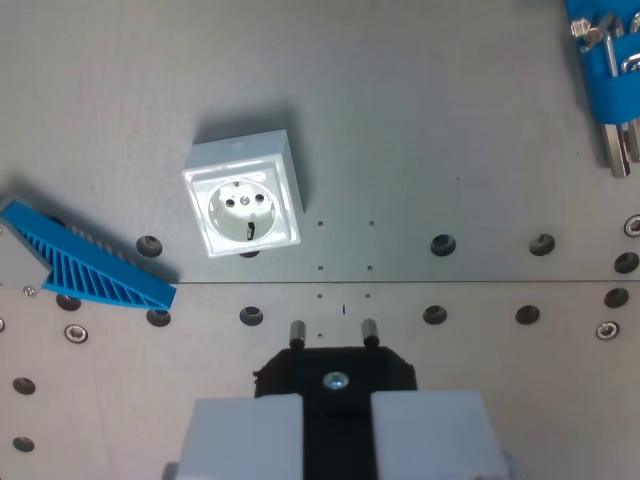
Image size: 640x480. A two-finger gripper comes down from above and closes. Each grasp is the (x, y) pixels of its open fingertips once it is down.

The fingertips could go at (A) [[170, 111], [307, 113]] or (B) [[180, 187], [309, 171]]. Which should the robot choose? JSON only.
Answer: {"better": "B", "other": "misses"}

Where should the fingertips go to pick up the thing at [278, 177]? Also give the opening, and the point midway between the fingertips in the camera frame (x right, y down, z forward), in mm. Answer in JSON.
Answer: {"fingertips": [[185, 200], [310, 179]], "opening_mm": 83, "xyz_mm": [-48, -36, 391]}

